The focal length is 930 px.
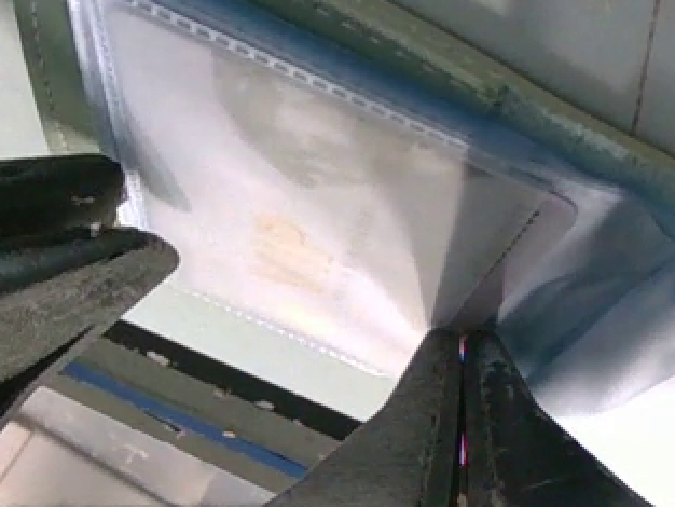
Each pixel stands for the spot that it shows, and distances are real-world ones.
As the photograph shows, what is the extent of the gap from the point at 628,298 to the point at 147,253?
6.7cm

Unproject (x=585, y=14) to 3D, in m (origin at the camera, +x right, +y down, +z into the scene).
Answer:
(0.022, -0.021, 0.081)

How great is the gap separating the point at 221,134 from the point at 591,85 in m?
0.049

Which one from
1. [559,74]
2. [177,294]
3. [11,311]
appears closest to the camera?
[559,74]

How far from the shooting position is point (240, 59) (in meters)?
0.101

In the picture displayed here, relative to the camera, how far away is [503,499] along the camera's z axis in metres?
0.080

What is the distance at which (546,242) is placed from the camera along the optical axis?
0.106 metres

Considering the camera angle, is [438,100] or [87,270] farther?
[87,270]

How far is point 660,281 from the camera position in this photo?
0.101 meters

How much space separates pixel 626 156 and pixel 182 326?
0.171 meters

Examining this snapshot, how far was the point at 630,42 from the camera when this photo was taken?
0.264ft

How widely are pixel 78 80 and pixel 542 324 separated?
7.2 cm

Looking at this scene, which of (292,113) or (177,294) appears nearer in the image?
(292,113)

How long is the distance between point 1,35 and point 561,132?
0.092 m

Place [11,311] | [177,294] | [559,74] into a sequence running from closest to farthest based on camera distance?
[559,74]
[11,311]
[177,294]

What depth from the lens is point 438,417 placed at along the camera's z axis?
0.103m

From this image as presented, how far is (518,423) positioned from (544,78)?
0.123 ft

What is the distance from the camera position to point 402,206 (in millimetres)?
113

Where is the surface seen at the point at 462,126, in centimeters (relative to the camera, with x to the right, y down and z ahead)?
(1.3, -1.3, 9.6)

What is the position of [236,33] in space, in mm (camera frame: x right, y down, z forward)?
(-10, -23, 98)

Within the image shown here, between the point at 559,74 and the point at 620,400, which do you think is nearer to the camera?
the point at 559,74

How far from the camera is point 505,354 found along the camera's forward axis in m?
0.127

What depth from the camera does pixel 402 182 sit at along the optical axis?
0.108 meters
